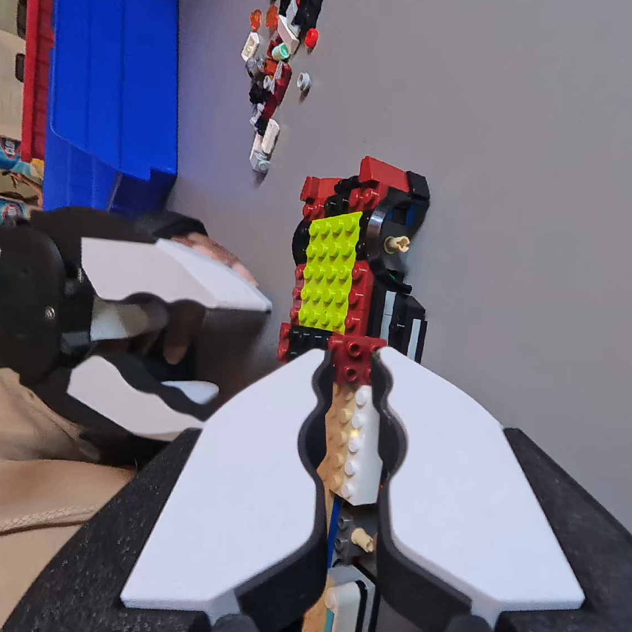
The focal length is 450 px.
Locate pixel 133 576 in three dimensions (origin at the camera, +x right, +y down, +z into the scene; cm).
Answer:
(-2.6, 3.9, 6.3)

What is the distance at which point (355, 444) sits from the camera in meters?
0.14

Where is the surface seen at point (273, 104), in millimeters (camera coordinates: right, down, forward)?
(-22, -116, 285)

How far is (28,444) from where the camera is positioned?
1.249 feet

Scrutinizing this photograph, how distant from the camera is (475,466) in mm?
79

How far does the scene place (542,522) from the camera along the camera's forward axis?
6.7cm

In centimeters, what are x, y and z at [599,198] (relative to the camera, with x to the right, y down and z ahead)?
(6.9, -2.7, 10.9)

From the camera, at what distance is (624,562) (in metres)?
0.06

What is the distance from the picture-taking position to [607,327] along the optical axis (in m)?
0.10

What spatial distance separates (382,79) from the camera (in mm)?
196

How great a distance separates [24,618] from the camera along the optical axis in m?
0.06

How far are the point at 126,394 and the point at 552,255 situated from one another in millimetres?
189

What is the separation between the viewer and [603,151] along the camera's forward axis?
0.362ft
